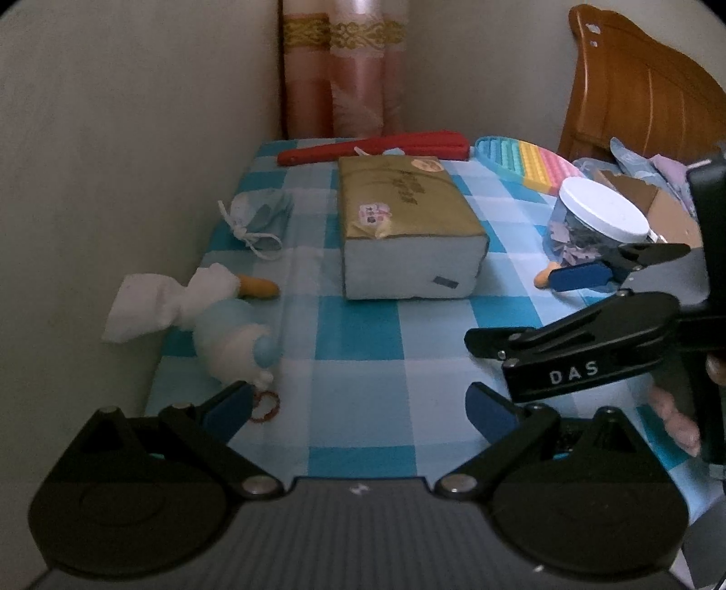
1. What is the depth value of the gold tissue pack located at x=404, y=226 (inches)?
7.8 inches
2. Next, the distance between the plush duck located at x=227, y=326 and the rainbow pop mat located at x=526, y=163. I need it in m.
0.471 meters
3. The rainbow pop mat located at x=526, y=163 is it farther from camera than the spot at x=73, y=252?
Yes
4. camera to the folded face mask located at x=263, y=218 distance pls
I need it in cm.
26.2 centimeters
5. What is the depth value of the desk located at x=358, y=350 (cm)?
20.5 centimeters
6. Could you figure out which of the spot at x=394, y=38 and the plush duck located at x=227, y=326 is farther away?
The spot at x=394, y=38
